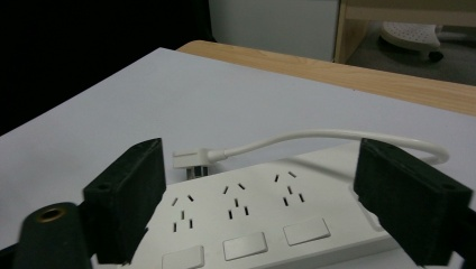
The length of the switch at (x=304, y=232) is what? A rough figure will do.

~3 cm

I'd like to know the width of the switch at (x=304, y=232). A rough figure will do.

~1 cm

